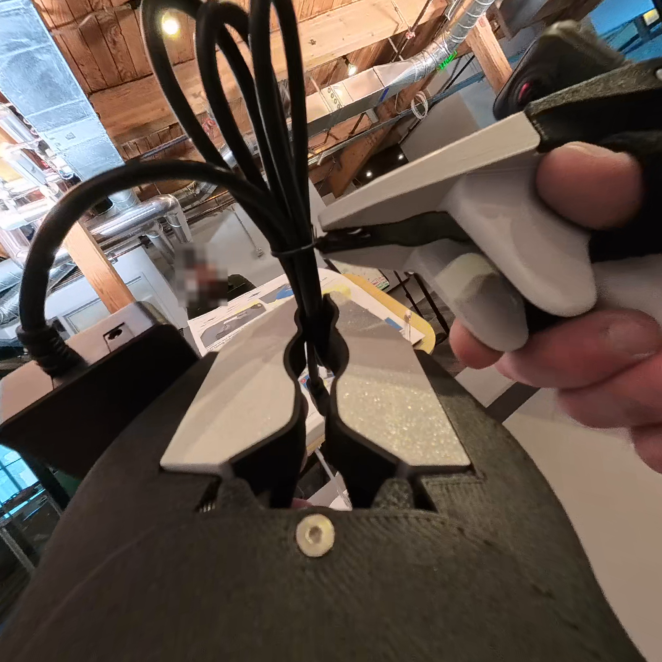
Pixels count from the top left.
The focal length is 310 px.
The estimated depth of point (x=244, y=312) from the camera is 57 cm.
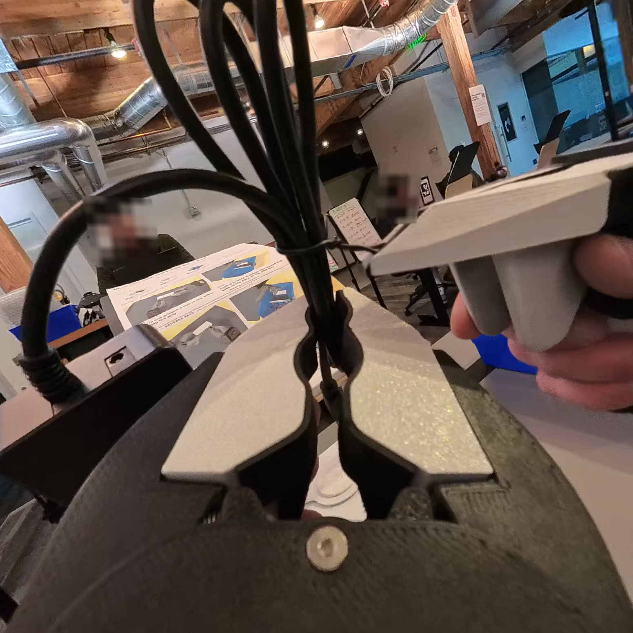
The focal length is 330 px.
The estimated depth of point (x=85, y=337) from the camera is 139 cm.
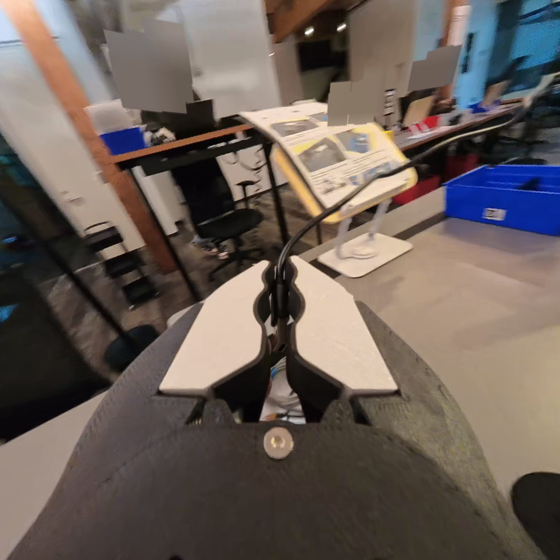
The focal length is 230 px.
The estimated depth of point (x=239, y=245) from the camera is 217 cm.
